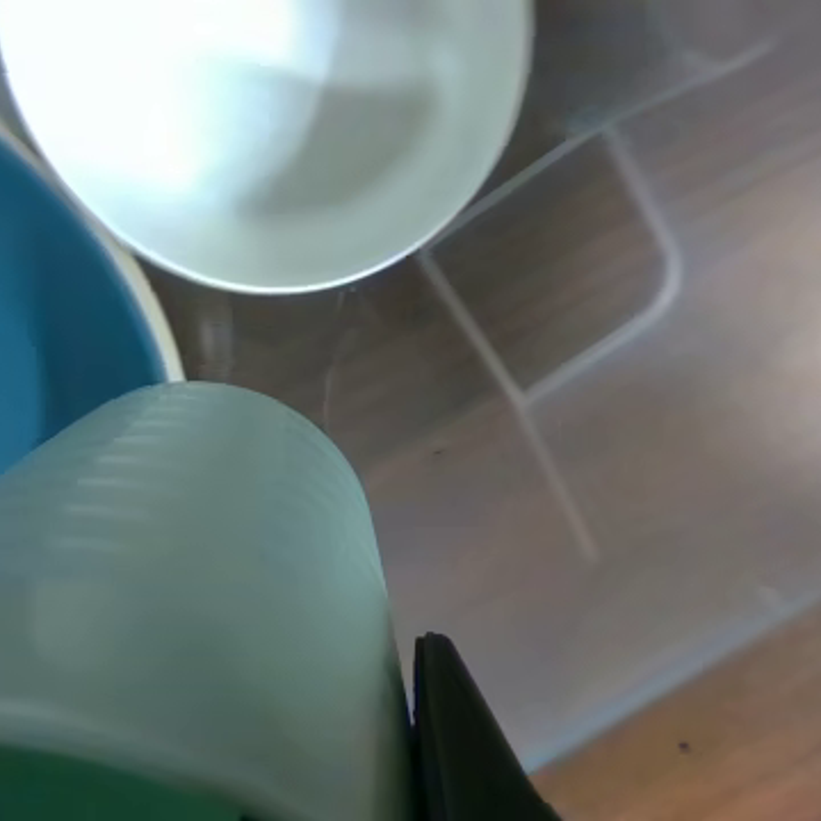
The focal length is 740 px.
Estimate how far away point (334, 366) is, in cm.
26.4
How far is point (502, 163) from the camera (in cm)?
24.6
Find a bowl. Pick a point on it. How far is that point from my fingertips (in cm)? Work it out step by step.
Where the fingertips would meet: at (401, 674), depth ≈ 9.5 cm
Bowl: at (272, 133), depth ≈ 21.5 cm
Ahead = object depth - fingertip depth = 21.5 - 9.5 = 12.0 cm
Right of the fingertips ≈ -3.9 cm
Down from the fingertips ≈ -11.5 cm
Distance = √(ahead² + right² + down²) = √(12.0² + (-3.9)² + (-11.5)²) = 17.1 cm
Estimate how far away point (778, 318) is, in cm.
27.4
